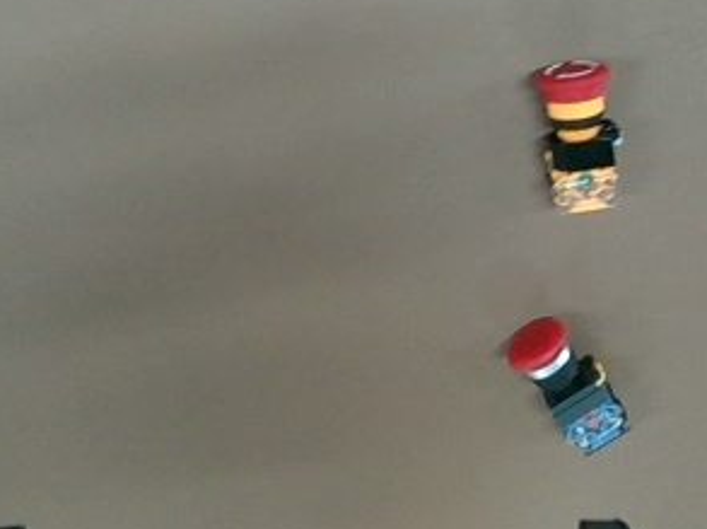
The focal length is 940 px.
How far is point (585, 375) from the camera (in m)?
0.54
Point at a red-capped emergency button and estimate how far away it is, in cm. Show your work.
Pixel: (577, 80)
Opposite edges: (536, 82), (609, 82)
Size in the image = 609 - 536 = 73 px
Actual size: about 3.7 cm
Depth = focal length * actual size / size in the image = 940 * 3.7 / 73 = 47.6 cm
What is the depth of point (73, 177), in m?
0.54
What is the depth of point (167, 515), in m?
0.60
